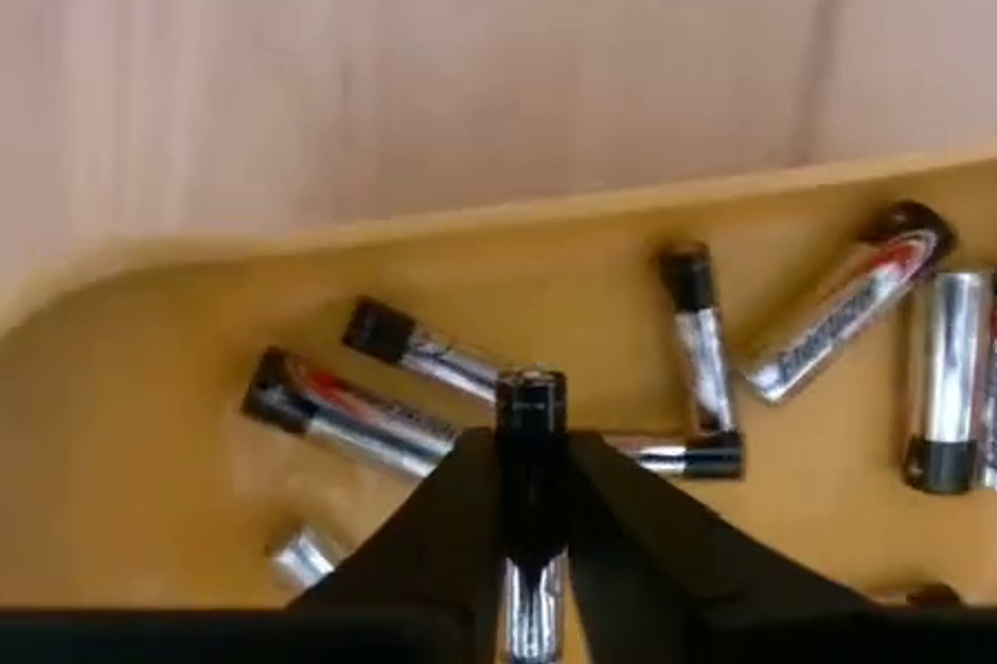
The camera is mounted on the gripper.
Is the pixel column number of the yellow tray at (94, 491) lower than that of the image's centre column? Yes
Does hugging the left side of the frame give less or more clearance from the silver-and-black cylindrical battery at (953, 298) than hugging the right side? More
